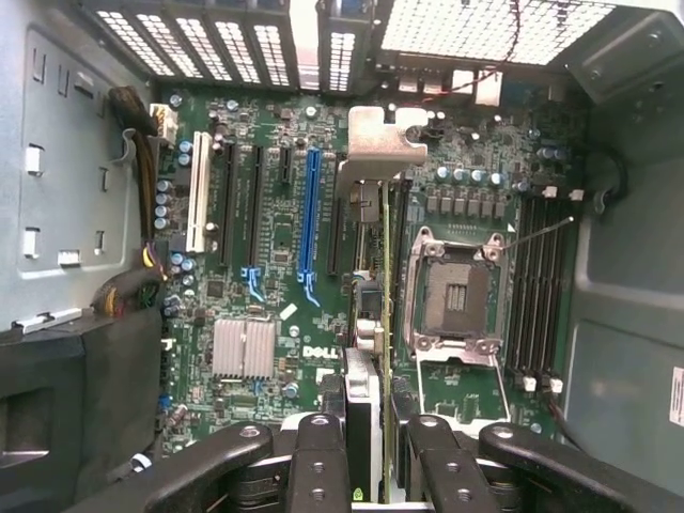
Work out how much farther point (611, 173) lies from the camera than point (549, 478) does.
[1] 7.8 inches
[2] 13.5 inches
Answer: 1
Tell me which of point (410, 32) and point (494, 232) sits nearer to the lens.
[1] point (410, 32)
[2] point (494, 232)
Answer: 1
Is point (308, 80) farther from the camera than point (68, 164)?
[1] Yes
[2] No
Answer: 1
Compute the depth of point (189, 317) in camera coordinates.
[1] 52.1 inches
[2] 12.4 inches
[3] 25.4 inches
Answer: 2
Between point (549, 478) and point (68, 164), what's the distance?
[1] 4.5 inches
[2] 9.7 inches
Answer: 2
